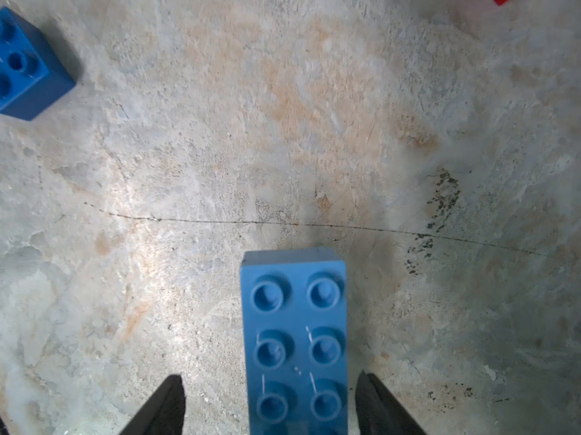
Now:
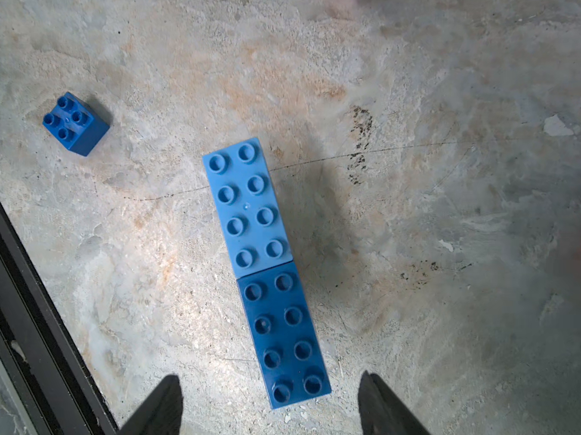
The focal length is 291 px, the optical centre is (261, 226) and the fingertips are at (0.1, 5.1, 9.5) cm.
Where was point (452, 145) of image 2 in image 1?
[540, 258]
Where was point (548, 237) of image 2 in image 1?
out of view
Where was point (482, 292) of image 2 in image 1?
[508, 431]
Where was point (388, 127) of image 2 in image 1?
[475, 212]
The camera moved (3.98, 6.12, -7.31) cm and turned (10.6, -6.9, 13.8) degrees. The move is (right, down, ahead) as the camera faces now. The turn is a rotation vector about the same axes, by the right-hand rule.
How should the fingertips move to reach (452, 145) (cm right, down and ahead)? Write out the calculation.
In image 1: (540, 258)
Lens distortion: small
Without the rotation = (540, 258) rotated by (-10.6, 6.9, -13.8) degrees = (629, 238)
Disparity in x = 629 - 452 = 177 px
Pixels from centre = 629 - 261 = 368 px
Depth = (focal length * move right - pixels from centre * move ahead) / disparity = (291 * 3.98 - 368 * (-7.31)) / 177 = (1158.18 - (-2690.08)) / 177 = 3848.26 / 177 = 21.7 cm
Right of the camera ~ 14.2 cm
Down from the camera ~ -5.6 cm
From the fingertips = (right, down, depth) - fingertips = (14.2, -5.6, 21.7) - (0.1, 5.1, 9.5) = (14.1, -10.7, 12.2) cm
Is that point where the fingertips would close? no
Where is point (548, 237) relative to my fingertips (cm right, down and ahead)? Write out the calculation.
In image 1: out of view, so can't triangulate
Estimated depth ~ 20.9 cm
Right of the camera = (x - centre x) * depth / focal length = (548 - 261) * 20.9 / 291 = 20.6 cm
Down from the camera = (y - centre y) * depth / focal length = (237 - 226) * 20.9 / 291 = 0.8 cm
From the fingertips = (right, down, depth) - fingertips = (20.6, 0.8, 20.9) - (0.1, 5.1, 9.5) = (20.5, -4.3, 11.4) cm
Is that point where the fingertips would close? no
